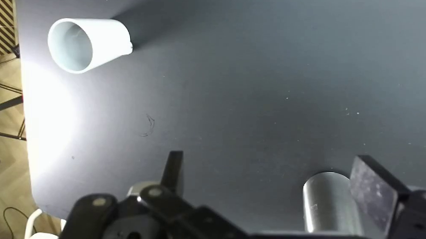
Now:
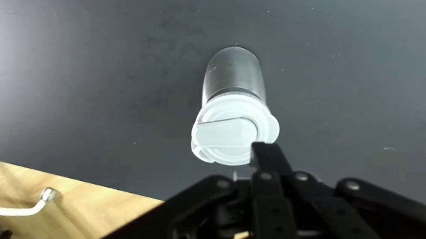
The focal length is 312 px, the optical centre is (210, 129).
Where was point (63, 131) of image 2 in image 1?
hidden
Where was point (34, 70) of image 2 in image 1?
[155, 177]
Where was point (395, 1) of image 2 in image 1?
out of view
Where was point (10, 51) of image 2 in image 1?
[139, 162]
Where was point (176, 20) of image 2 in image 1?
[276, 147]
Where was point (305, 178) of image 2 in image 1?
on the gripper
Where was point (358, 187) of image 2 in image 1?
on the gripper
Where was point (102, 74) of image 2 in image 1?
[209, 184]
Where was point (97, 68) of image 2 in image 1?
[206, 179]
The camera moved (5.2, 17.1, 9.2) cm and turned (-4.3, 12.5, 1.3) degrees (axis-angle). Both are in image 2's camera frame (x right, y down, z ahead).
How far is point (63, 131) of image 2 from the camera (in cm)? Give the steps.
Same point in image 1: hidden, so can't triangulate
Estimated depth ≈ 63.0 cm
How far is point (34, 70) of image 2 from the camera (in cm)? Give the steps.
Same point in image 1: (155, 177)
Lens distortion: small
Without the rotation = (155, 177) rotated by (4.3, -12.5, -1.3) degrees = (83, 158)
Shift in y = 158 - 70 = 88 px
Pixels from centre = 158 - 129 = 29 px
Depth = (focal length * move down - pixels from centre * move ahead) / shift = (312 * 17.1 - 29 * 9.2) / 88 = (5335.2 - 266.8) / 88 = 5068.4 / 88 = 57.6 cm
